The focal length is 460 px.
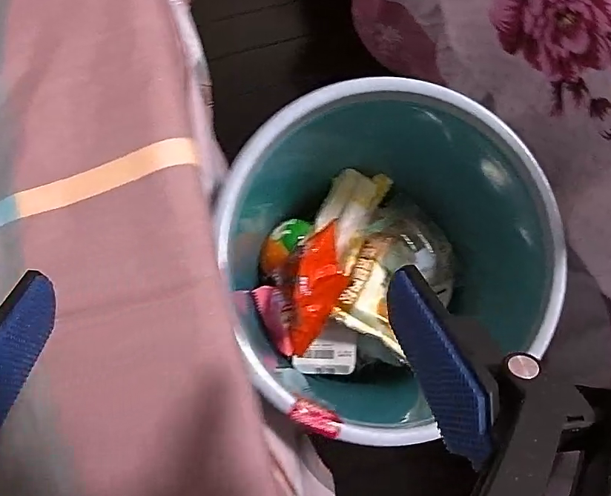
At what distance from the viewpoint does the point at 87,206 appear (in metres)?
0.211

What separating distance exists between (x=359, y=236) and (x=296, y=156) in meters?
0.101

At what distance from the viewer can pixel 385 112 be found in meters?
0.310

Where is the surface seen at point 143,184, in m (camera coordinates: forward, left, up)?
(0.215, 0.080, 0.030)

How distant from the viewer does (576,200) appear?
285 millimetres

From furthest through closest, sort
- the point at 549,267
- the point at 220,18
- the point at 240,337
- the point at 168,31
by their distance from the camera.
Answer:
the point at 220,18, the point at 549,267, the point at 168,31, the point at 240,337

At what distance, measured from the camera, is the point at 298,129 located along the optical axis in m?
0.292

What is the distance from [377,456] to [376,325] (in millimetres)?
428

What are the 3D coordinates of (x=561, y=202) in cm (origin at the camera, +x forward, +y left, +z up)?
(30.4, -19.4, 2.3)

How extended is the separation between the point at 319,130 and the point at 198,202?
5.12 inches

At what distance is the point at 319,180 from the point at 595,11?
0.270 m

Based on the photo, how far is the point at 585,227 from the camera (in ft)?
0.872

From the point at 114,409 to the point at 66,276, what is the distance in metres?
0.069

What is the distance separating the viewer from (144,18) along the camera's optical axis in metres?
0.240

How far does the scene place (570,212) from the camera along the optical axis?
0.934ft

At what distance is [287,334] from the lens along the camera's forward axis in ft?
1.306

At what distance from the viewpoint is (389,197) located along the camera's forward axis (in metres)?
0.418

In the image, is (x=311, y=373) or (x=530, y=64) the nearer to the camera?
(x=530, y=64)

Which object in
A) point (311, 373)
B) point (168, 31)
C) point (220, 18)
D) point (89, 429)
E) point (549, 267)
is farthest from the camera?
point (220, 18)

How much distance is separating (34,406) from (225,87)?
0.750m

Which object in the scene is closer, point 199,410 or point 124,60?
point 199,410

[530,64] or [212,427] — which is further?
[530,64]

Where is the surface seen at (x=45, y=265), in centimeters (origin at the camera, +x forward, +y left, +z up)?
(20.2, 12.8, -1.4)
